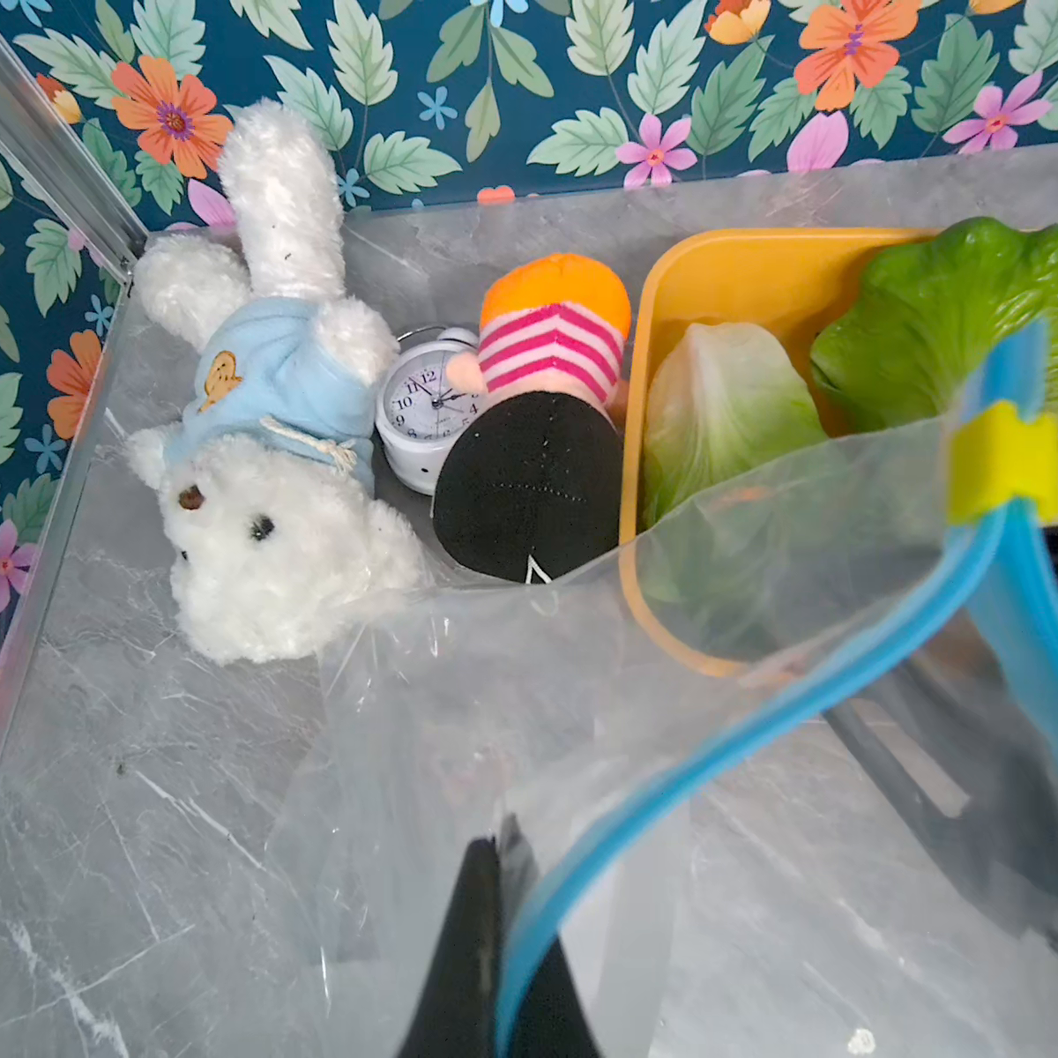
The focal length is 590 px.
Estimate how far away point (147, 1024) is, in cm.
30.6
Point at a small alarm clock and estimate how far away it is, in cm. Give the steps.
Location: (428, 409)
Edges: (391, 466), (469, 331)
Apparent size = sqrt((469 - 391)^2 + (466 - 331)^2) = 156 px
Physical size: about 10.0 cm
Distance from the camera = focal length * physical size / apparent size = 590 * 10.0 / 156 = 37.8 cm
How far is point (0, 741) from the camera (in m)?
0.376
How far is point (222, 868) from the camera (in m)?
0.330
